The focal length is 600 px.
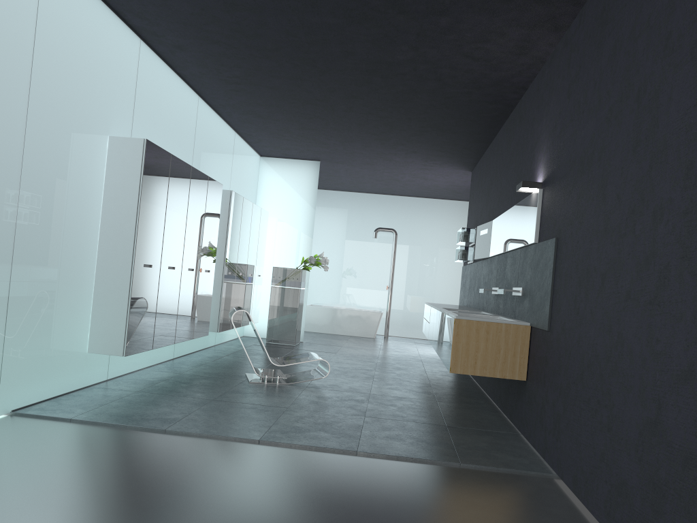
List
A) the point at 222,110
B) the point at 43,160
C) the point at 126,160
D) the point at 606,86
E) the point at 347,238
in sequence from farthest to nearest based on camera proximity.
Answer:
1. the point at 347,238
2. the point at 222,110
3. the point at 126,160
4. the point at 43,160
5. the point at 606,86

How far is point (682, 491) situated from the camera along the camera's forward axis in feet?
8.81

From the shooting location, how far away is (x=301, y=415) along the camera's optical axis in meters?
5.80

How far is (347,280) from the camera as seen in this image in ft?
53.4

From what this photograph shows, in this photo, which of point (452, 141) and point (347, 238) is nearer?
point (452, 141)

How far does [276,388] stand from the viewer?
7061 mm

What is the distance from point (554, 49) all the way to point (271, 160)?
758 centimetres

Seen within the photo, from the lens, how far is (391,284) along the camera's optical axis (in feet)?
50.6

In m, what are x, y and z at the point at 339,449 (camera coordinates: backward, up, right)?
(-4.74, -1.37, -0.07)

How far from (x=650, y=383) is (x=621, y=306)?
0.61 metres

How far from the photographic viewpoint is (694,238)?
9.13ft

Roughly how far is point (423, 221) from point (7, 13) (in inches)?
494

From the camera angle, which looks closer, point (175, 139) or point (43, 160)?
point (43, 160)

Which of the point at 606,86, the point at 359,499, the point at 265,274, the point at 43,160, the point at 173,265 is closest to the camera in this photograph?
the point at 359,499

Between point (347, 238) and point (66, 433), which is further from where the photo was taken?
point (347, 238)

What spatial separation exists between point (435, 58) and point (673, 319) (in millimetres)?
4410

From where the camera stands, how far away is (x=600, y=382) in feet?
12.6

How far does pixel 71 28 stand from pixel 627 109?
4.60 metres

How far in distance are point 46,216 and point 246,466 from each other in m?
2.82

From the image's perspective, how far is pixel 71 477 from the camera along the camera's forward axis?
364 centimetres

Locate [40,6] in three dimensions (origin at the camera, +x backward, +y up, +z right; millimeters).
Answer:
(-4847, 2153, -2474)

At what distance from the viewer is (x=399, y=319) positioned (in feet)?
53.0

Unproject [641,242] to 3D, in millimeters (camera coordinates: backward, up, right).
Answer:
(-3387, 183, 1645)
